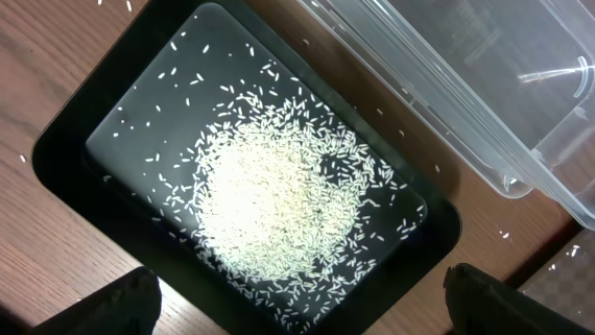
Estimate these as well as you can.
Along the approach vector, what's the offset from the TCP to the black tray @ x=71, y=169?
(A) 30 centimetres (B) 16 centimetres
-> (B) 16 centimetres
In order to align with the black tray @ x=71, y=169, should the arm translate left or right?
(A) left (B) right
-> (A) left
